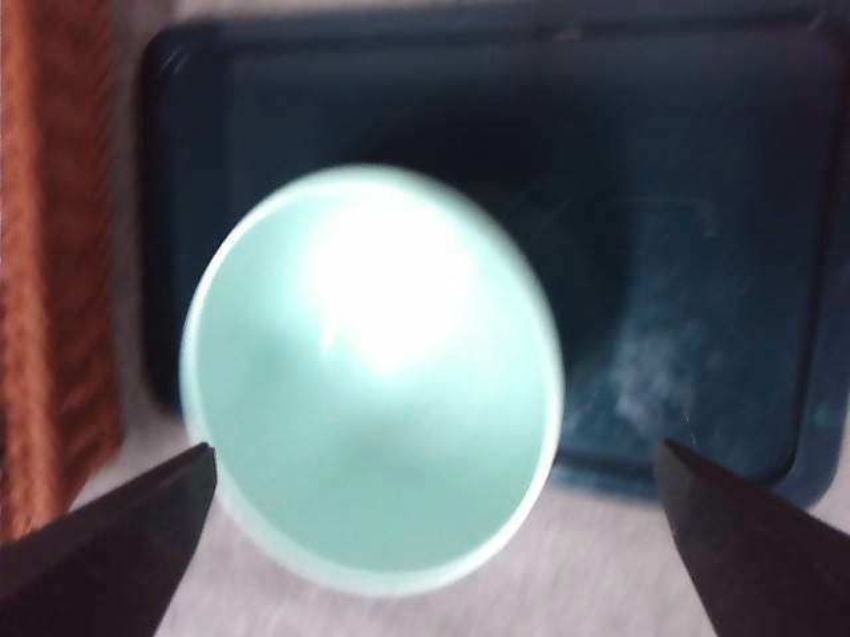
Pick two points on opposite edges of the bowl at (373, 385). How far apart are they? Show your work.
Physical size ~ 12.7 cm
Edge pixels: (296, 180), (453, 580)
Size in pixels = sqrt((453 - 296)**2 + (580 - 180)**2) = 430 px
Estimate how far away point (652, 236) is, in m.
0.20
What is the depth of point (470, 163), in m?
0.21
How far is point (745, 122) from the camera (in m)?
0.18
